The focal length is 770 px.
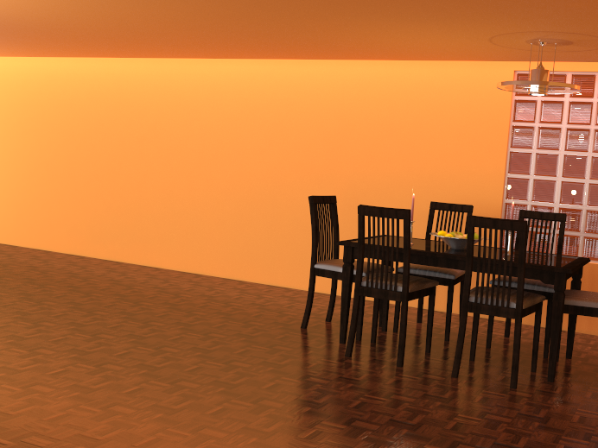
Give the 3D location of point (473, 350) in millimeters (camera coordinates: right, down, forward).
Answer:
(933, 676, 4067)

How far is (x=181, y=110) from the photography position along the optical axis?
644 centimetres

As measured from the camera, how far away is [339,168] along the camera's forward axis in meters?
5.78

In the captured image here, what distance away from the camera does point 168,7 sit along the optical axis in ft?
12.6

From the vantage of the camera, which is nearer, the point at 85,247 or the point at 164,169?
the point at 164,169

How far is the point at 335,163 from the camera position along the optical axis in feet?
19.0

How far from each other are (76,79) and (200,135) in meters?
1.45

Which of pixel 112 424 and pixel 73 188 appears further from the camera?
pixel 73 188

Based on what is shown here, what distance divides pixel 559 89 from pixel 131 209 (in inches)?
158

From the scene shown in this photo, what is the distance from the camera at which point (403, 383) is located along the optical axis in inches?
140

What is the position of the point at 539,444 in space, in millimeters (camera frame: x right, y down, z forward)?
(908, 835, 2854)

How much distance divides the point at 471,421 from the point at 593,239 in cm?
235

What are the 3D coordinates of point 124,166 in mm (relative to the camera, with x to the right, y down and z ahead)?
(-1513, -504, 6748)

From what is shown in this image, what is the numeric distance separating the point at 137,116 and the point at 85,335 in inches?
117

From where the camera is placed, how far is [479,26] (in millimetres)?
3684

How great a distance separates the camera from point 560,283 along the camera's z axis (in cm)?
369

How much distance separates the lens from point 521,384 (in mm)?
3670

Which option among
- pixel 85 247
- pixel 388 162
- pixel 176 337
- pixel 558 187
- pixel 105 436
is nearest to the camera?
pixel 105 436

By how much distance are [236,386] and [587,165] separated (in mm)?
2894

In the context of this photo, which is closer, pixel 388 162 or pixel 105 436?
pixel 105 436

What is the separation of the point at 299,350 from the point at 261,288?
1.86m

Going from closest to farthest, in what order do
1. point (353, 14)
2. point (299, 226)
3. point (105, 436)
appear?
point (105, 436) → point (353, 14) → point (299, 226)

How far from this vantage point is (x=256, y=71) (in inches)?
240
